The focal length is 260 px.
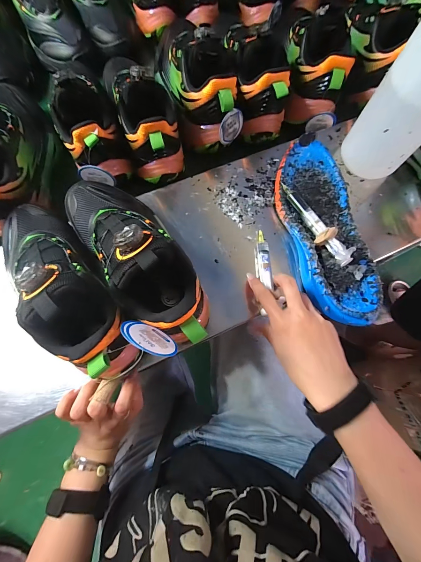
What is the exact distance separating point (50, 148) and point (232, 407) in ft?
1.661

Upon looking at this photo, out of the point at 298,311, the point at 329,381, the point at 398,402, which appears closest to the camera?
the point at 329,381

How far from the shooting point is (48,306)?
217mm

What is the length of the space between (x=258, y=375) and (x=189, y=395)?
0.658 feet

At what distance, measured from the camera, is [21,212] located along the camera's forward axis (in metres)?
0.322

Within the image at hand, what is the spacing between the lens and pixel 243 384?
0.410 meters

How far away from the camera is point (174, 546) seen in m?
0.195

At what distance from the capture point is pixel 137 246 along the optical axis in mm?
242

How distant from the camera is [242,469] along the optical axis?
1.109 feet

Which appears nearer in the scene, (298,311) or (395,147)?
(298,311)

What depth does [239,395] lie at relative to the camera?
415 millimetres

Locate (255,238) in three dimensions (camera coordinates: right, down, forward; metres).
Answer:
(0.066, -0.062, 0.383)

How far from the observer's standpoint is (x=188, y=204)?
1.304 ft

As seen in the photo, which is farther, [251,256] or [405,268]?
[405,268]

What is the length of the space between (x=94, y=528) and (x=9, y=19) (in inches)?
31.76

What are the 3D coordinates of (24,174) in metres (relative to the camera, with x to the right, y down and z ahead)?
(-0.248, -0.142, 0.350)

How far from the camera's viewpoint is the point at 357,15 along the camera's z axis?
1.493ft

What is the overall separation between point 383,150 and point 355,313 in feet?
0.781

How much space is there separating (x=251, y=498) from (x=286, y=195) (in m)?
0.363

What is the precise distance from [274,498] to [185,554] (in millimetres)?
136

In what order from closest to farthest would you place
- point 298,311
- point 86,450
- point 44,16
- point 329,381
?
point 329,381
point 298,311
point 86,450
point 44,16

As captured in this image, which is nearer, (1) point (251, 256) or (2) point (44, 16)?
(1) point (251, 256)

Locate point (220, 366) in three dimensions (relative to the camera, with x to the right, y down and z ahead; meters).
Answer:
(0.017, 0.146, 0.450)
